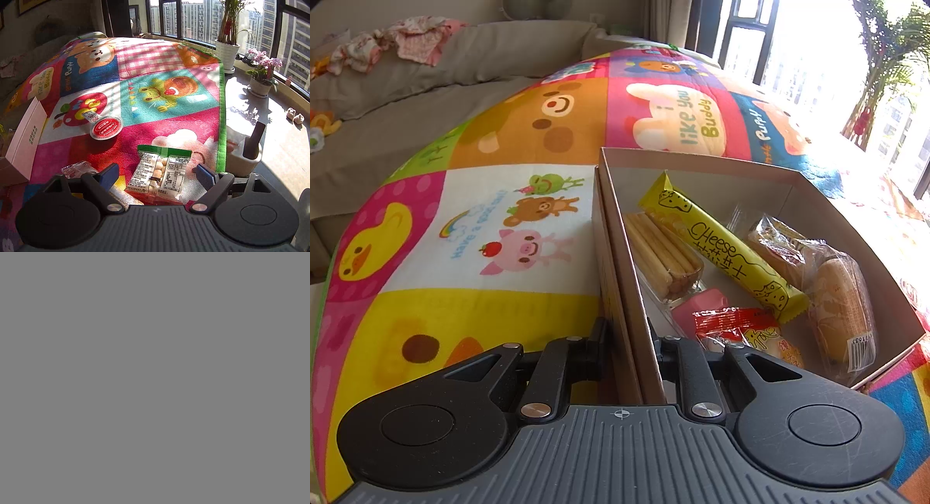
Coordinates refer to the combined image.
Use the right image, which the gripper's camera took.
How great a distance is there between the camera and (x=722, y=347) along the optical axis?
0.483 feet

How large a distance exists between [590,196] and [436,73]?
116.8 cm

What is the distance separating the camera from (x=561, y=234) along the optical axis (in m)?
0.23

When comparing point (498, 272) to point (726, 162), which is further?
point (726, 162)

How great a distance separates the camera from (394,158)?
52.7 centimetres

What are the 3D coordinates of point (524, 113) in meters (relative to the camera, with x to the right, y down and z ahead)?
(-0.128, -0.189, 0.336)

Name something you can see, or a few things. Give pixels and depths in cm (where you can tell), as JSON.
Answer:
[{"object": "red packet", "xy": [733, 326], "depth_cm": 16.0}, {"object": "colourful cartoon mat", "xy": [504, 217], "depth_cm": 25.2}, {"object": "yellow cheese packet", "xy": [721, 247], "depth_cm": 18.1}, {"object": "open cardboard box", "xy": [698, 155]}]

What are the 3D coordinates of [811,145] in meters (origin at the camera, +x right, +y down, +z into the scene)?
(0.321, -0.187, 0.386)

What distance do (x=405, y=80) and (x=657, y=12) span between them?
1082mm

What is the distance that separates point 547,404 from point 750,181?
0.24 meters

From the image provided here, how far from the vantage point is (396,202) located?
0.29 metres

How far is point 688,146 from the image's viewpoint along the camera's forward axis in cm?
34.9

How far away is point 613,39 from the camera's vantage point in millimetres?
814

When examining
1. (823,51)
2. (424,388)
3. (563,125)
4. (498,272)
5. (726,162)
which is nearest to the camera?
(424,388)

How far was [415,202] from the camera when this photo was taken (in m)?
0.29

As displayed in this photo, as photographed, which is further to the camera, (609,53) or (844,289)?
(609,53)

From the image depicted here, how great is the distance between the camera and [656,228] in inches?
8.20

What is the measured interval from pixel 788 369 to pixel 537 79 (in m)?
1.22
